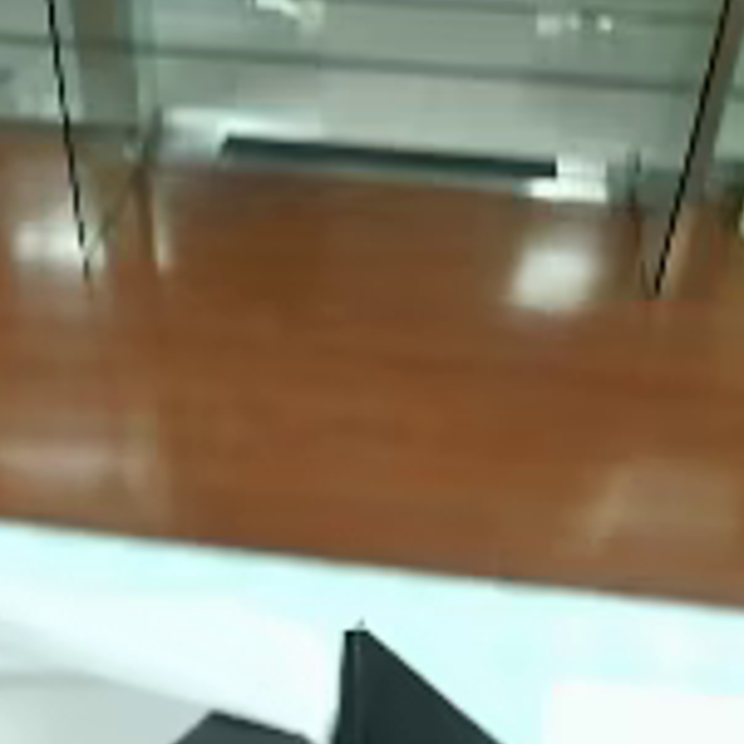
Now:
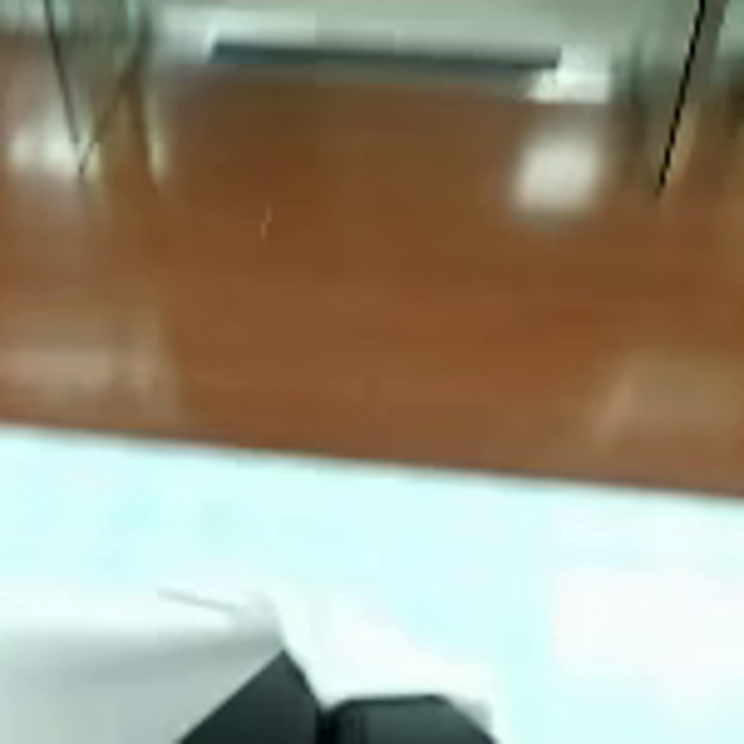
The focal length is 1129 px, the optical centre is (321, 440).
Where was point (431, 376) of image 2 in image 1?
[426, 476]
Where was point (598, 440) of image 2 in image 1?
[593, 545]
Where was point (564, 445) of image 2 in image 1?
[558, 549]
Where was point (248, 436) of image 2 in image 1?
[242, 532]
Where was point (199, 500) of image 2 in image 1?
[190, 598]
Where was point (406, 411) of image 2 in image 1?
[401, 510]
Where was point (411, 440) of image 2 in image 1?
[405, 541]
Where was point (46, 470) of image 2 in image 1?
[38, 564]
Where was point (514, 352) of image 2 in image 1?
[510, 453]
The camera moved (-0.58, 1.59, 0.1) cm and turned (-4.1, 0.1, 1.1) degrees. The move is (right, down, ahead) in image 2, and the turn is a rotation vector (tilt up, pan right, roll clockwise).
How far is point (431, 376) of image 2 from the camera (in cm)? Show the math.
Match in image 1: (426, 476)
Lens distortion: small
Corrected for the turn = (426, 476) rotated by (4.1, -0.1, -1.1) degrees = (424, 393)
Shift in y = 393 - 376 = 17 px
Pixels from centre = 393 - 440 = -47 px
Depth = (focal length * move down - pixels from centre * move ahead) / shift = (1129 * 1.59 - (-47) * 0.1) / 17 = (1795.11 - (-4.7)) / 17 = 1799.81 / 17 = 105.9 cm
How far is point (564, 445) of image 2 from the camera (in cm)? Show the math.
Match in image 1: (558, 549)
Lens distortion: small
Corrected for the turn = (558, 549) rotated by (4.1, -0.1, -1.1) degrees = (556, 463)
Shift in y = 463 - 445 = 18 px
Pixels from centre = 463 - 440 = 23 px
Depth = (focal length * move down - pixels from centre * move ahead) / shift = (1129 * 1.59 - 23 * 0.1) / 18 = (1795.11 - 2.3) / 18 = 1792.81 / 18 = 99.6 cm
